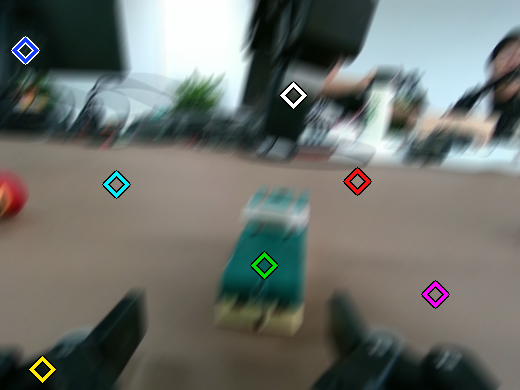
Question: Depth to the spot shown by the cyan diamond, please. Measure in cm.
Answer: 41.4 centimeters

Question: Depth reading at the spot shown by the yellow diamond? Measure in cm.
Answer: 10.0 centimeters

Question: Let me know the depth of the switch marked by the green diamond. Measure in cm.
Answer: 17.9 centimeters

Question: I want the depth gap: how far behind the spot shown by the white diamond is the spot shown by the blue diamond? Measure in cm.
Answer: 60.9 centimeters

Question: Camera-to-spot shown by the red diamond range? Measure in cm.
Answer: 49.6 centimeters

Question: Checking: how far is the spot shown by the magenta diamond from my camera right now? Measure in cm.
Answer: 21.0 centimeters

